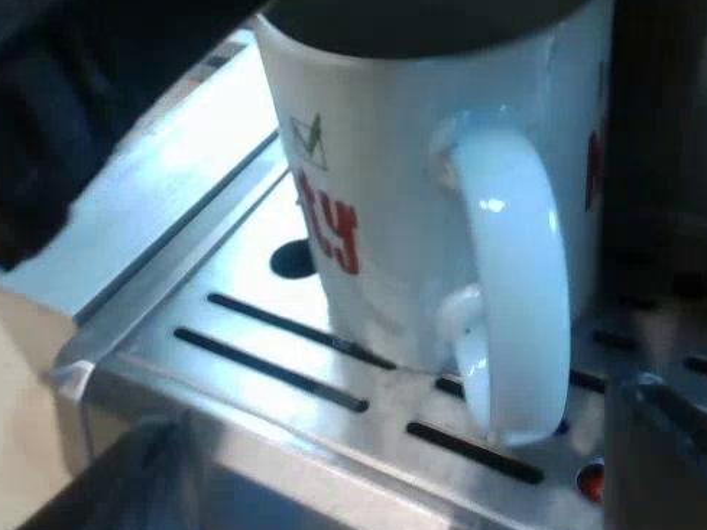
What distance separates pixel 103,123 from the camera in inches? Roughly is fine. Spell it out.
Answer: Four inches.
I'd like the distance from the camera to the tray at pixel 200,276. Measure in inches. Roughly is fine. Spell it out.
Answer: Eleven inches.
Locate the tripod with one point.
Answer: Not found.
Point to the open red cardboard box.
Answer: Not in view.
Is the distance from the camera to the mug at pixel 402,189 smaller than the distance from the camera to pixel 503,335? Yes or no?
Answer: No.
